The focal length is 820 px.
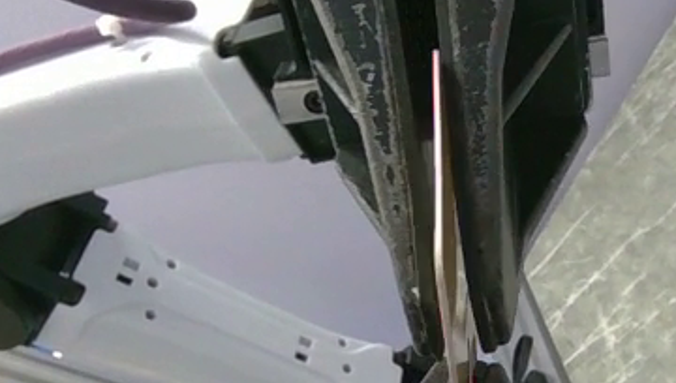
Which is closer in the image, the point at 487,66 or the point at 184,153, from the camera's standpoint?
the point at 487,66

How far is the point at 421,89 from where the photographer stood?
0.136m

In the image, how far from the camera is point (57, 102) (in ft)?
1.122

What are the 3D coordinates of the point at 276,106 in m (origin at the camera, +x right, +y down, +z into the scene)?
(-0.020, -0.030, 0.303)

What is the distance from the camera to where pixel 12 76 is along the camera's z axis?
1.199 feet

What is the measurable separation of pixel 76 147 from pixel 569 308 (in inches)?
16.67

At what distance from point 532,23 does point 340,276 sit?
0.672m

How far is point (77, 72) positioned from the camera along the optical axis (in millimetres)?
341

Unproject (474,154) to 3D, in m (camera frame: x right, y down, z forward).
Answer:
(0.021, -0.006, 0.124)

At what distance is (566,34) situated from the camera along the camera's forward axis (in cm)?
17.0

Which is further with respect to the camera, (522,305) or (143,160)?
(522,305)

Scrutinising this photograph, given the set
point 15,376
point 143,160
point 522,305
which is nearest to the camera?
point 143,160

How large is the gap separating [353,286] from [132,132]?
1.684ft

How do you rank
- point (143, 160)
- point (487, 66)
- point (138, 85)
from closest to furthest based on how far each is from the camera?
point (487, 66) < point (138, 85) < point (143, 160)

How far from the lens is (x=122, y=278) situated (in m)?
0.453

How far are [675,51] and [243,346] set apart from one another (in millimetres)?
436

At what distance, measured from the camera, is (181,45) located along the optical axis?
31.6 cm

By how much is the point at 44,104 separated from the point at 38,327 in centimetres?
14.0

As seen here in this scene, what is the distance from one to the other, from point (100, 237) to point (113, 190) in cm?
34.5

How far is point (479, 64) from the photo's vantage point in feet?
0.423

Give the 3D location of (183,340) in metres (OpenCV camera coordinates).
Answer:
(-0.082, 0.082, 0.460)

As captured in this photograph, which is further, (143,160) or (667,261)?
(667,261)

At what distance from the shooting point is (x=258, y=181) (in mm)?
789
